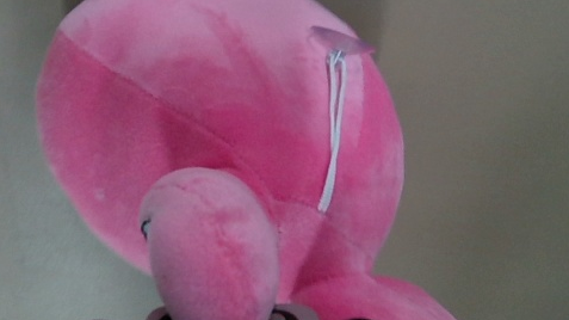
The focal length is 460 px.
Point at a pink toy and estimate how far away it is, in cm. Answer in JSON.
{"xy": [220, 124], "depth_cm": 17.7}
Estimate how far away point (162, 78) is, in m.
0.178
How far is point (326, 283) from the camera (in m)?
0.182
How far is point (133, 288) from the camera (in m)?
0.333
